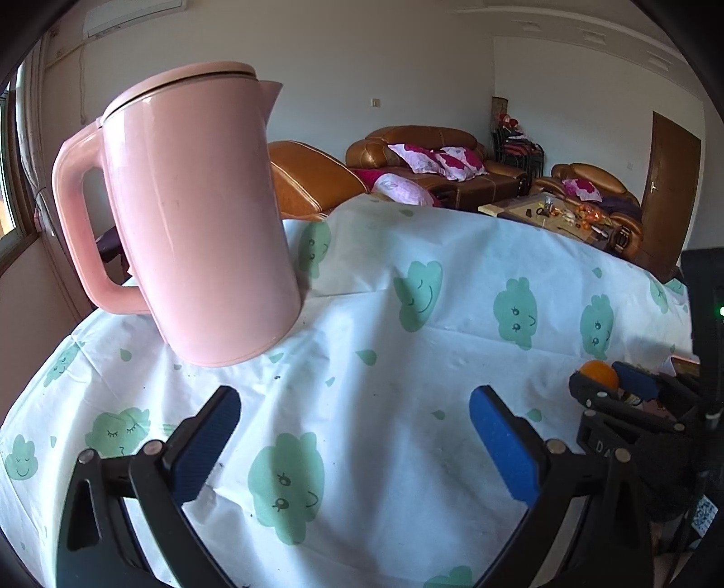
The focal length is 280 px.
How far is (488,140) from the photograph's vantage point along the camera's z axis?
10.903 ft

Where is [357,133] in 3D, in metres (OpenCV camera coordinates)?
(0.030, -1.667, 2.246)

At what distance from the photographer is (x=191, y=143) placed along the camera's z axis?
12.0 centimetres

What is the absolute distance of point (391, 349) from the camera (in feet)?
0.624

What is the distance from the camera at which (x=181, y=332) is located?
0.184 meters

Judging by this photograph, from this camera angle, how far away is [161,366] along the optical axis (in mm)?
198

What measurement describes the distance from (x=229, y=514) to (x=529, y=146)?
432.4 cm

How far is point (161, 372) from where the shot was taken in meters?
0.192

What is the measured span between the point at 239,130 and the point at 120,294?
0.556 ft

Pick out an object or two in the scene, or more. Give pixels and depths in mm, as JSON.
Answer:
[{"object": "pink kettle", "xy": [190, 217], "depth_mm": 144}]

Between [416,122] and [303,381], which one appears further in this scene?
[416,122]

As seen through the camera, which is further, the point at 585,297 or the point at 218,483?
the point at 585,297

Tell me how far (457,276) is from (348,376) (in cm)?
12.9

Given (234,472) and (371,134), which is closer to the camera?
(234,472)

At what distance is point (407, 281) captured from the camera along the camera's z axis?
23.8cm

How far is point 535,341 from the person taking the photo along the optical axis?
0.200m

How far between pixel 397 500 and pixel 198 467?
0.105 m

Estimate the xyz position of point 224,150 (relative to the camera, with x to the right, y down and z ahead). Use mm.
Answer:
(-80, -97, 136)
